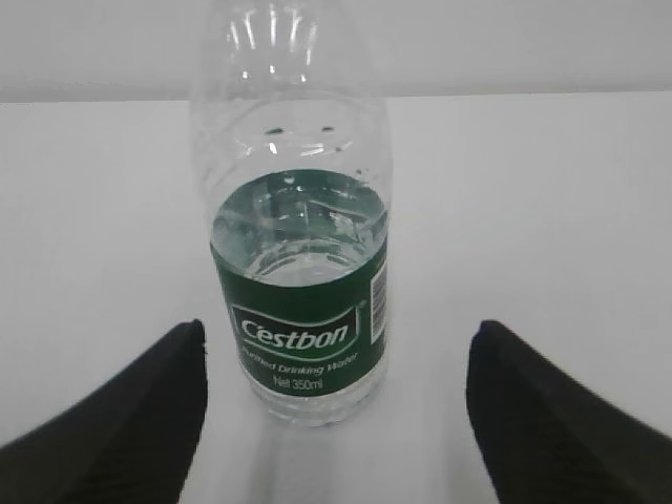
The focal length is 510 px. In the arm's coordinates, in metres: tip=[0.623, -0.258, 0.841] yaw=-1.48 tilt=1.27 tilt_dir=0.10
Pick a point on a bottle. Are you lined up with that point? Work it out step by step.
Bottle: at (292, 156)
Where the gripper would land if lowered vertically: (342, 489)
Gap right in the picture ≈ -0.028 m
Gap up in the picture ≈ 0.225 m
Picture right, in the arm's axes = (cos(yaw), sin(yaw)) = (cos(-1.48), sin(-1.48)) = (0.091, -0.996)
Picture up, in the arm's axes = (-sin(yaw), cos(yaw)) = (0.996, 0.091)
Move = gap right × picture right + gap up × picture up = -0.028 × (0.091, -0.996) + 0.225 × (0.996, 0.091) = (0.222, 0.048) m
Goal = tip + move = (0.623, -0.258) + (0.222, 0.048) = (0.845, -0.210) m
Length of the move = √(0.222² + 0.048²) = 0.227 m
Lined up (within 0.02 m)? 0.227 ≥ 0.02, so no
